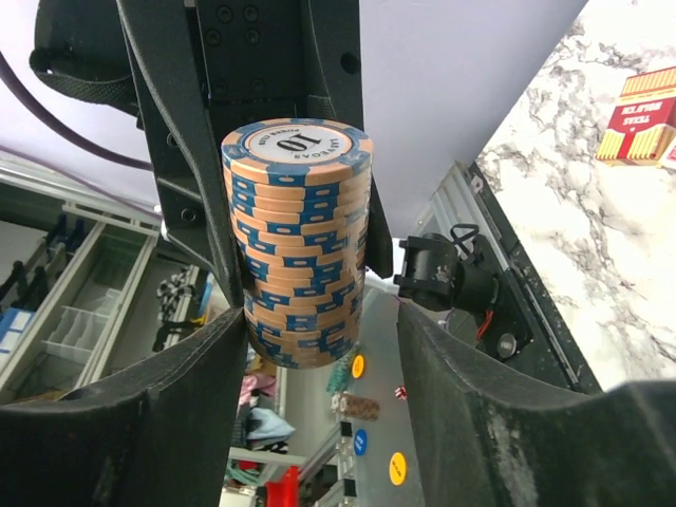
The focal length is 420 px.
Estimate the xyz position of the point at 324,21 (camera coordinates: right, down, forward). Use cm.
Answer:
(-0.6, -8.6, 15.1)

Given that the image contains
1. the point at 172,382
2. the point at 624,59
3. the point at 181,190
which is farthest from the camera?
the point at 624,59

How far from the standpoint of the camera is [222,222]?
0.116 m

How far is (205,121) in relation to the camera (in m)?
0.130

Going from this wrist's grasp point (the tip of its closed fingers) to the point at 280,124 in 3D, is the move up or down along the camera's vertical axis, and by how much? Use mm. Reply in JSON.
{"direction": "up", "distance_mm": 58}

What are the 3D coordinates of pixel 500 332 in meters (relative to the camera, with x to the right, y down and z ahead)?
(0.206, 0.098, 0.535)

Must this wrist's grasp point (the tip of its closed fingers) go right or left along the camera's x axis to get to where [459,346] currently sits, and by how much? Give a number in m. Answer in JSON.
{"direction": "right", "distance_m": 0.034}

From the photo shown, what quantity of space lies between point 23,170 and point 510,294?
795mm

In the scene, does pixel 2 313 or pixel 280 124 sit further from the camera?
pixel 2 313

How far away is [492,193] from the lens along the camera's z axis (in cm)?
63.8

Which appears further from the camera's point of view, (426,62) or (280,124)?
(426,62)

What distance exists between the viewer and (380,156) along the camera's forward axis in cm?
75.2

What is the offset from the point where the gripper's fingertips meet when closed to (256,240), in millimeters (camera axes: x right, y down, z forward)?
(-16, -24, -43)

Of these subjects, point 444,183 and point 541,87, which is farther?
point 444,183

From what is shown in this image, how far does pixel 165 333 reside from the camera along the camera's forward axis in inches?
84.95

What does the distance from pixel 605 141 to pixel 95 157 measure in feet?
2.445

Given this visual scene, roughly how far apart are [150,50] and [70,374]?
2.410 meters

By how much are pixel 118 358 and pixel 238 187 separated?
7.759 feet

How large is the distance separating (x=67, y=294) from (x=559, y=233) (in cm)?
252.8

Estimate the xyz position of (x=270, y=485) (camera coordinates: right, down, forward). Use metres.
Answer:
(-0.185, 0.601, 1.079)

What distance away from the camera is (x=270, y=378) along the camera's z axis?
2.214 metres

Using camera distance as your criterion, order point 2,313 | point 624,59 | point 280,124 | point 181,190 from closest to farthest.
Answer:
point 280,124 → point 181,190 → point 624,59 → point 2,313

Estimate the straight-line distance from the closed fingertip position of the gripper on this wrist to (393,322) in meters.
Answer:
0.695

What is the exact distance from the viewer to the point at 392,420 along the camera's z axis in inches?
28.72

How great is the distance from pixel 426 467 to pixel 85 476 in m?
0.067

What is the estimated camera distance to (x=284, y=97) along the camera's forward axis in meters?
0.170

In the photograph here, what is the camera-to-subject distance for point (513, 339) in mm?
509
